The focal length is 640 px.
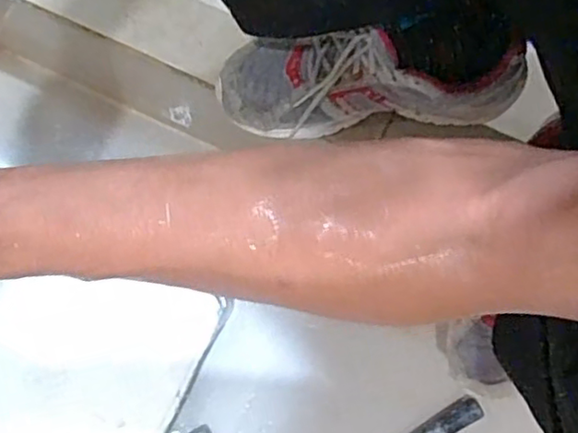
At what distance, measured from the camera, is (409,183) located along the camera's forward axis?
0.299m

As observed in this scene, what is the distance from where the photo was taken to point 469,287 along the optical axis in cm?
27.9

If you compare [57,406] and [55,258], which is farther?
[57,406]

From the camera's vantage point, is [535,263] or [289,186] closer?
[535,263]

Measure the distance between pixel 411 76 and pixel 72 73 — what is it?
1.543 ft

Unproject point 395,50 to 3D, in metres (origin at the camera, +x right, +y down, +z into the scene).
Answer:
(0.087, -0.139, 0.556)

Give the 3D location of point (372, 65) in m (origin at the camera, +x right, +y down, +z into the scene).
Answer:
(0.072, -0.131, 0.578)

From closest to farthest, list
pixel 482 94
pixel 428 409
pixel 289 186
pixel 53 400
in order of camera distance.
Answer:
1. pixel 289 186
2. pixel 482 94
3. pixel 53 400
4. pixel 428 409

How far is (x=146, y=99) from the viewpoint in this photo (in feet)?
2.683

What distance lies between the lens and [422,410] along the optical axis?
0.758 metres

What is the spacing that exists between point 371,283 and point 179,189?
0.335 ft

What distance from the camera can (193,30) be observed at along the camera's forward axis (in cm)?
68.2

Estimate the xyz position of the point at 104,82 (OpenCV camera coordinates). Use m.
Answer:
(-0.240, -0.174, 0.822)

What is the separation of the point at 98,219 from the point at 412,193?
0.497 ft

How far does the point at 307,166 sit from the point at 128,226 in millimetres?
92

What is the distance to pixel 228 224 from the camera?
0.301 meters

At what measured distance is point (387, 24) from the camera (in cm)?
53.6

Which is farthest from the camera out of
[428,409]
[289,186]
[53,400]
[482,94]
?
[428,409]

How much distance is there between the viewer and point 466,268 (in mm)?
278

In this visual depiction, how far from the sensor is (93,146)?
821 millimetres

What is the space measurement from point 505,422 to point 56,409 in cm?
50.2

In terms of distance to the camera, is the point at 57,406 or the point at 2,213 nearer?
the point at 2,213

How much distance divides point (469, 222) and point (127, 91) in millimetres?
631
